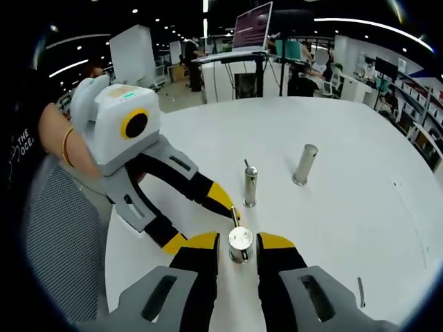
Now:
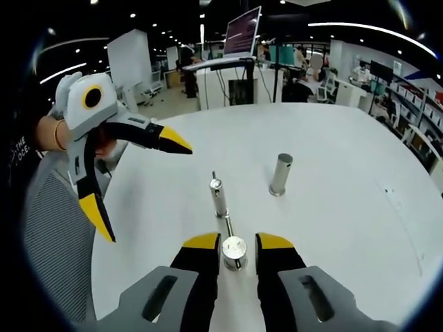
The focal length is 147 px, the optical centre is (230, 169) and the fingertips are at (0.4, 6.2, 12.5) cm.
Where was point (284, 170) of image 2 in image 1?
[309, 160]
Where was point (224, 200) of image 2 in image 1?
[255, 189]
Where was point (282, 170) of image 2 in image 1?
[307, 160]
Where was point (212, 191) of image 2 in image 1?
[246, 179]
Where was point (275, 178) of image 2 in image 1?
[299, 167]
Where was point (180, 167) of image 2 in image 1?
[199, 158]
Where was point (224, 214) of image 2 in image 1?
[252, 202]
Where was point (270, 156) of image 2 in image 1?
[289, 147]
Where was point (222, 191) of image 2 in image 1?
[256, 180]
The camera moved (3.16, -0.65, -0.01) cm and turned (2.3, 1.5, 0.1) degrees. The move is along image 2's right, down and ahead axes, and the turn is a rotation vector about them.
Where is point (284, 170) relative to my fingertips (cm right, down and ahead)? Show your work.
In image 1: (309, 160)
Lens distortion: too large to triangulate
Depth ~ 17.8 cm
Right of the camera ~ 6.8 cm
Down from the camera ~ 0.1 cm
From the fingertips = (right, down, depth) - fingertips = (6.8, 0.1, 17.8) - (0.4, 6.2, 12.5) = (6.4, -6.1, 5.3) cm
Between the fingers? no
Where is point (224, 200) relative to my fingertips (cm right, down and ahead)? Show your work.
In image 1: (255, 189)
Lens distortion: small
Without the rotation = (255, 189) rotated by (-2.3, -1.5, -0.1) degrees = (251, 195)
Parallax in x = 251 - 224 = 27 px
Pixels from centre = 251 - 230 = 21 px
Depth = (focal length * move right - pixels from centre * move ahead) / parallax = (147 * 3.16 - 21 * (-0.01)) / 27 = (464.52 - (-0.21)) / 27 = 464.73 / 27 = 17.2 cm
Right of the camera ~ -0.7 cm
Down from the camera ~ 3.8 cm
From the fingertips = (right, down, depth) - fingertips = (-0.7, 3.8, 17.2) - (0.4, 6.2, 12.5) = (-1.1, -2.4, 4.7) cm
Between the fingers? no
